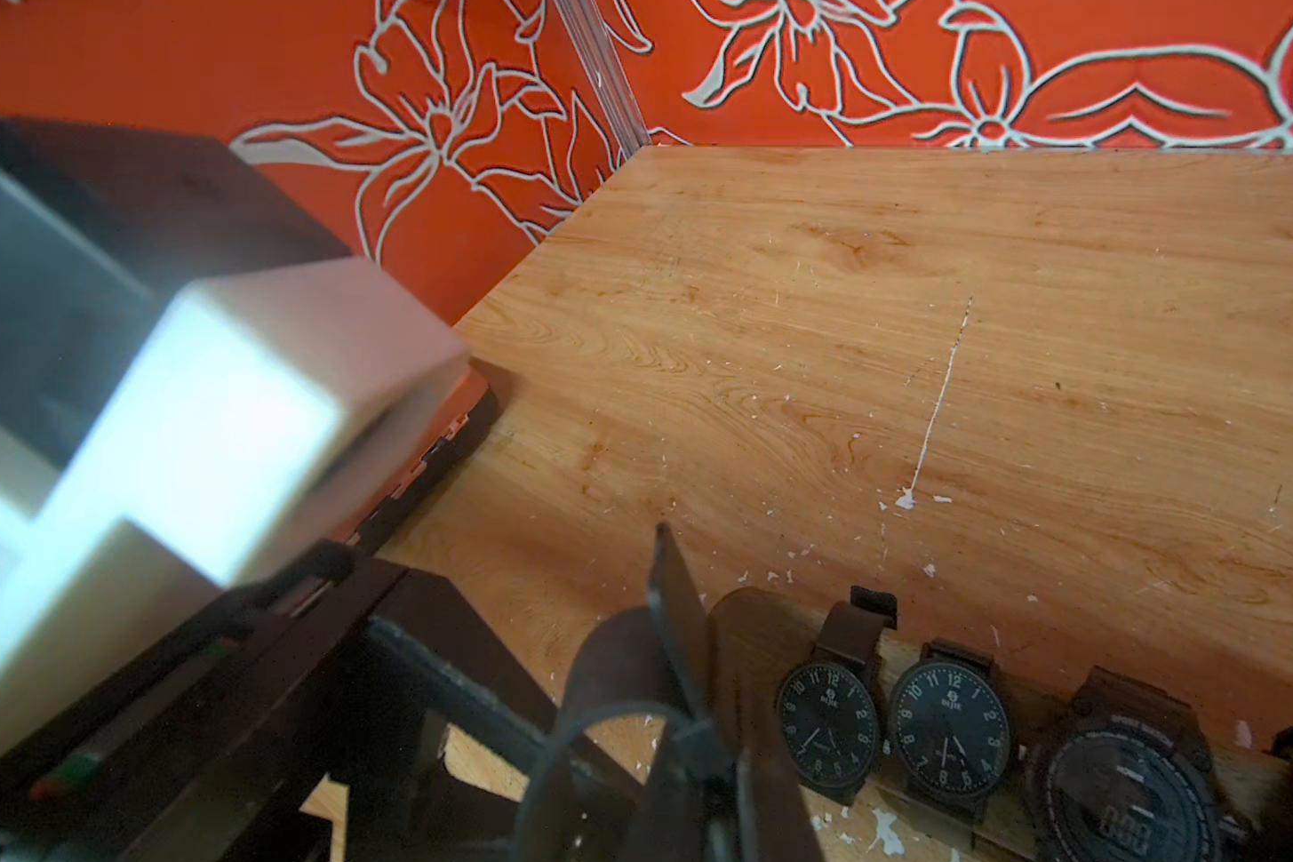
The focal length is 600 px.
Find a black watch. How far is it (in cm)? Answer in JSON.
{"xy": [950, 727], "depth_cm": 19.7}
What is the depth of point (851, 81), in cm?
64.9
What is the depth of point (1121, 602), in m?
0.288
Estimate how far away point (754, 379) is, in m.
0.473
